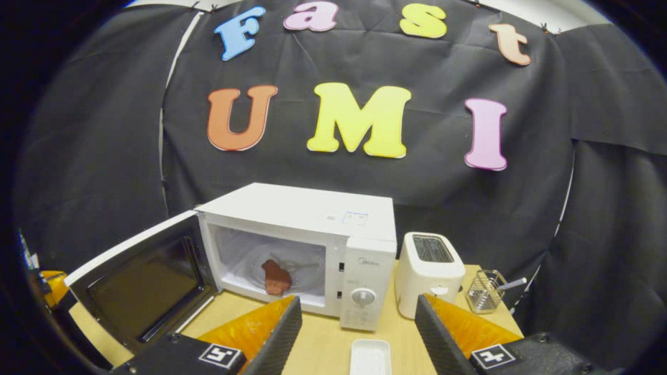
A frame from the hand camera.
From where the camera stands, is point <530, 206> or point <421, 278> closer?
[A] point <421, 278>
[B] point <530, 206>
A

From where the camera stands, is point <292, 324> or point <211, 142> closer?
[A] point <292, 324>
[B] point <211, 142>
A

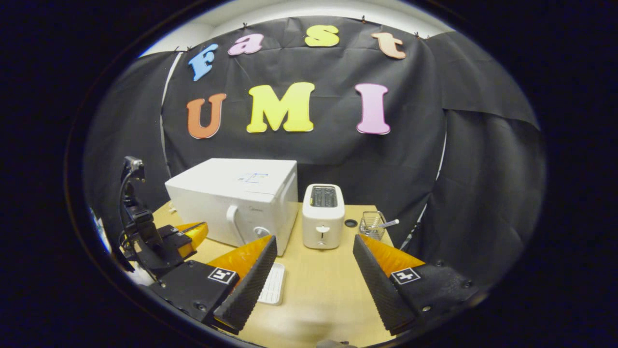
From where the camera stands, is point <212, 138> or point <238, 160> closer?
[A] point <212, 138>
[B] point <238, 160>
B

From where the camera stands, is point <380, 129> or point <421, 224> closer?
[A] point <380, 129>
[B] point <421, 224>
A

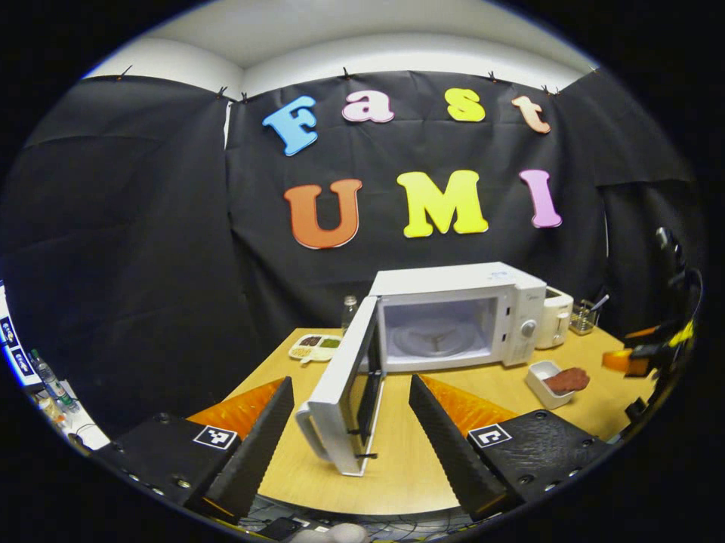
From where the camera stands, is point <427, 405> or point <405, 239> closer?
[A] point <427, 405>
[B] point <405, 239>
A

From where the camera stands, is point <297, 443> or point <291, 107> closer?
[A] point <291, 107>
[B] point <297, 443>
B

